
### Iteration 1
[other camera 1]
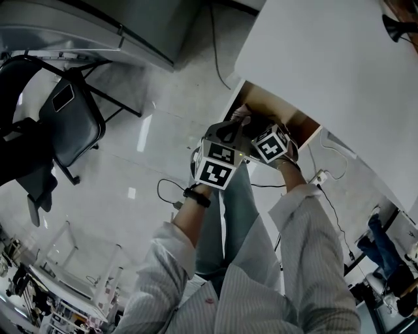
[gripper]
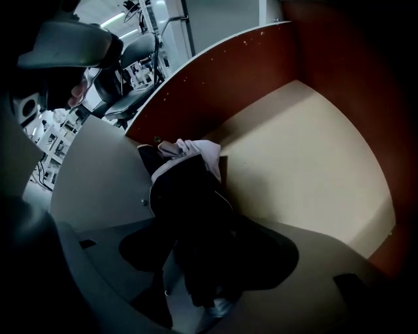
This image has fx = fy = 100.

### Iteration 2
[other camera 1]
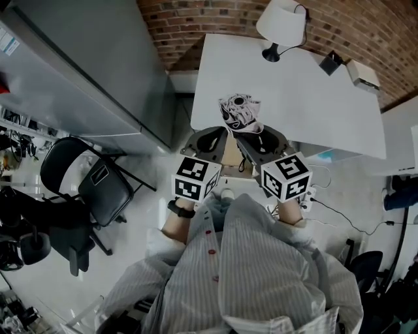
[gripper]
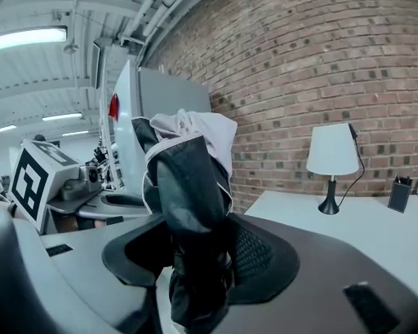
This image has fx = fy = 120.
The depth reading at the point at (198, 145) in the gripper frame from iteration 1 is 10.1 cm.
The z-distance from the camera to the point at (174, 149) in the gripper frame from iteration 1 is 9.8 cm.
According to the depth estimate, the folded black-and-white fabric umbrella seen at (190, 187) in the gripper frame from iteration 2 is 8.5 cm from the camera.
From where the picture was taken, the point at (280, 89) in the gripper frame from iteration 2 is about 54.0 cm away.
